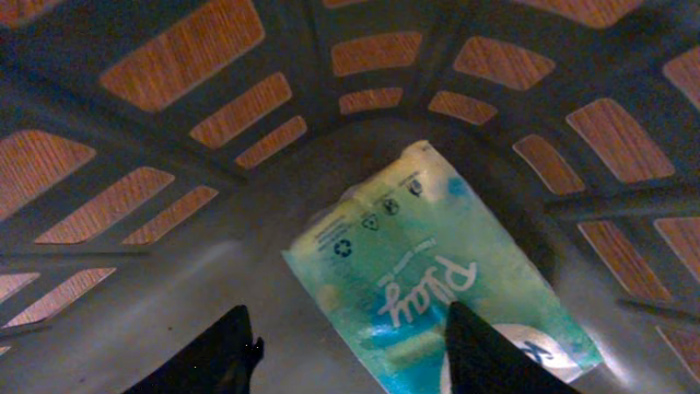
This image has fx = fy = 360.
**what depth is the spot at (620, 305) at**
10.0 cm.

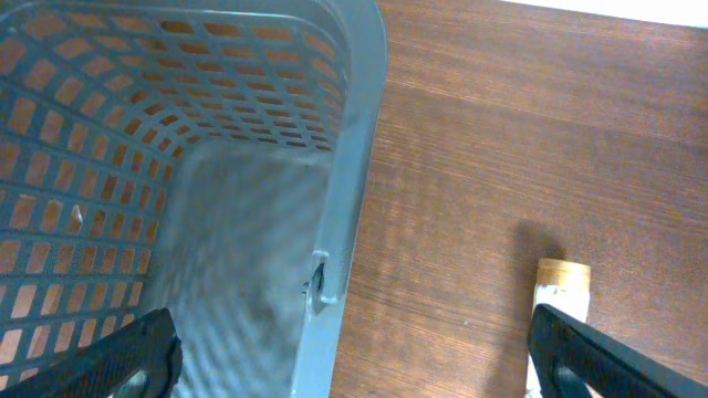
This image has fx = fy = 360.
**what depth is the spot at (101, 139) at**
32.8 cm.

